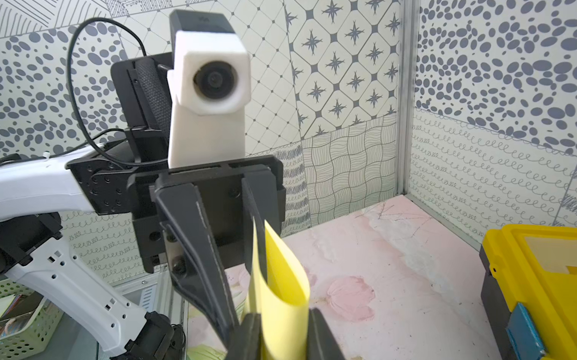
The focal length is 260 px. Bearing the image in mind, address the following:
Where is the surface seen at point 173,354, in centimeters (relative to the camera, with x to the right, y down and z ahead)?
(-23.2, 32.5, 50.3)

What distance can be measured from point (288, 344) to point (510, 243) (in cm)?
49.6

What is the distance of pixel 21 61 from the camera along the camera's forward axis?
47.4 centimetres

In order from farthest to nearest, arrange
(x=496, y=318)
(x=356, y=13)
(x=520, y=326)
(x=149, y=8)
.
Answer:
(x=356, y=13) → (x=149, y=8) → (x=496, y=318) → (x=520, y=326)

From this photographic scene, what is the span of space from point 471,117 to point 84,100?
33.98 inches

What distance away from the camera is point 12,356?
1.827 feet

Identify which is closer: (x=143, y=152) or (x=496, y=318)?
(x=143, y=152)

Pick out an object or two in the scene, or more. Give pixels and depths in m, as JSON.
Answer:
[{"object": "pale green basket", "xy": [17, 346], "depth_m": 0.553}]

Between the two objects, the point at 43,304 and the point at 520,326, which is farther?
the point at 43,304

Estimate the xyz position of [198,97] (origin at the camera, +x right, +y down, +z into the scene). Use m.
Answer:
(-0.047, -0.040, 0.131)

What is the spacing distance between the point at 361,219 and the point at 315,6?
55.6 centimetres

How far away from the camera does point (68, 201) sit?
0.255m

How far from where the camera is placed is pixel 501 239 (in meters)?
0.441

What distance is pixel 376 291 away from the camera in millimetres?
591

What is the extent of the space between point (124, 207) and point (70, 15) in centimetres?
47.0

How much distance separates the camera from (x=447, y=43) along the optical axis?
1.993 ft

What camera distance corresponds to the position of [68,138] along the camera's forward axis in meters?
0.550

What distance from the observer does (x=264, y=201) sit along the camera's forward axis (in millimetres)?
149
